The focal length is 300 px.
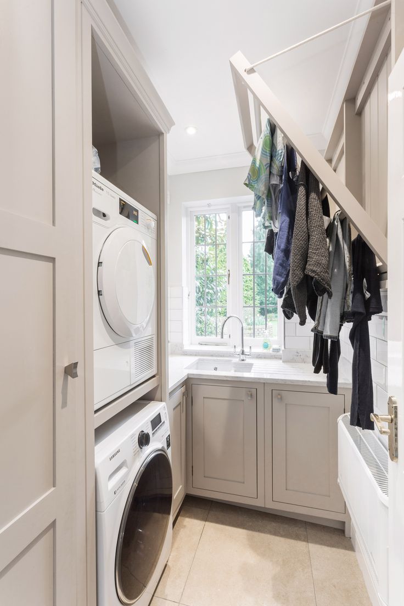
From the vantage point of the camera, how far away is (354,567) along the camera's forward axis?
154 centimetres

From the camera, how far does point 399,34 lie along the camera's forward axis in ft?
2.72

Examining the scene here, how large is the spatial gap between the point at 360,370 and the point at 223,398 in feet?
3.39

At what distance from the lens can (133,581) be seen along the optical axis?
1.11m

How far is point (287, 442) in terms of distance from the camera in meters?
1.84

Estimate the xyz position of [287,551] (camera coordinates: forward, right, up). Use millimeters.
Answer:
(1647, 468, -1365)

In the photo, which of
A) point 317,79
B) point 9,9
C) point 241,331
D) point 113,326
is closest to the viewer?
point 9,9

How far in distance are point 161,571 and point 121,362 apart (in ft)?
3.46

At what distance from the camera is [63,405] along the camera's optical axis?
81cm

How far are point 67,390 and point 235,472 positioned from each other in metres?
1.50

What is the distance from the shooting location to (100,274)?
3.27 feet

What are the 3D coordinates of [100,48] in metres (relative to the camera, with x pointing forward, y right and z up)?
(1.01, -0.34, 0.85)

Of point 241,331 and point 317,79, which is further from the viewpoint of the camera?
point 241,331

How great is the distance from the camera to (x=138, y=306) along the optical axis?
1.20 meters

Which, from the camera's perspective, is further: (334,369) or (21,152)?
(334,369)

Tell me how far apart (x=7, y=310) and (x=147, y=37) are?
1.52 m

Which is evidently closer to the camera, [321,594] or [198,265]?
[321,594]

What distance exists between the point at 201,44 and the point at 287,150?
0.83 meters

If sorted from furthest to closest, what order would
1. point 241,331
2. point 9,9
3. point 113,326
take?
point 241,331 > point 113,326 > point 9,9

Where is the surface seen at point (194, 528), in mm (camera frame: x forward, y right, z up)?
(1816, -48, -1365)

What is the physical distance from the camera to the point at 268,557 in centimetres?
160

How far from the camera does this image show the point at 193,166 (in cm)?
280

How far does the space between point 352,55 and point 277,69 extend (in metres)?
0.38
